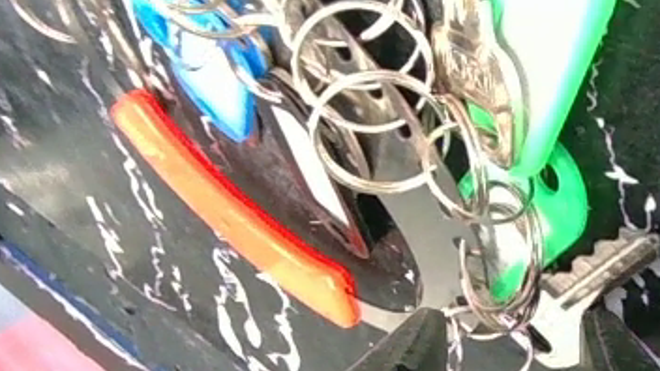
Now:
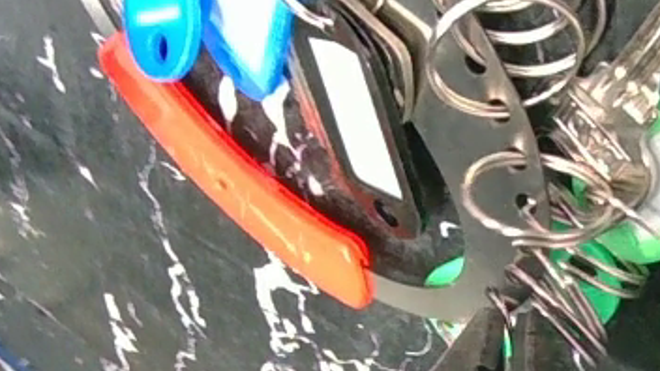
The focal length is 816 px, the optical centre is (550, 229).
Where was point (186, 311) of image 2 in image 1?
[149, 209]
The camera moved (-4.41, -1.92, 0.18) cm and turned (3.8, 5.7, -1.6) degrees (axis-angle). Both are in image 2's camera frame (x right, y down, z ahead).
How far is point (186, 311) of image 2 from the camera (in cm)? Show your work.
In image 1: (149, 209)
Lens distortion: small
Corrected for the turn = (149, 209) rotated by (-3.8, -5.7, 1.6) degrees = (43, 251)
Shift in x = 43 - 186 = -143 px
Pixels from centre = 43 - 550 = -507 px
Depth = (focal length * move right - pixels from centre * move ahead) / shift = (816 * (-4.41) - (-507) * 0.18) / (-143) = (-3598.56 - (-91.26)) / (-143) = -3507.3 / (-143) = 24.5 cm
